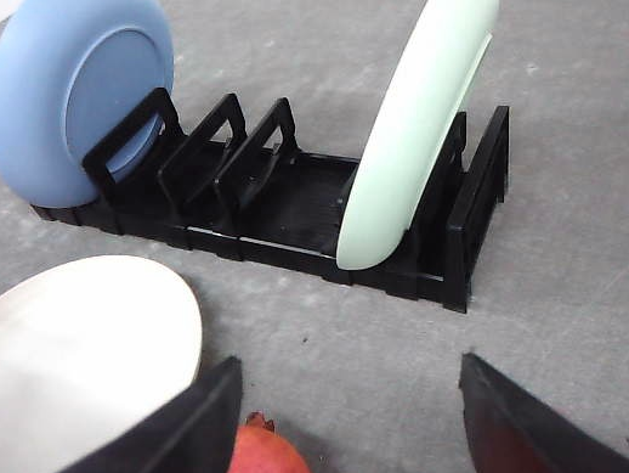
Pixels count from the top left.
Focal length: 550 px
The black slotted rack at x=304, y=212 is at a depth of 444 mm.
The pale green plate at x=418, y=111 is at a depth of 245 mm.
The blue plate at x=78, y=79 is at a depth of 400 mm.
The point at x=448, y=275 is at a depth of 330 mm.
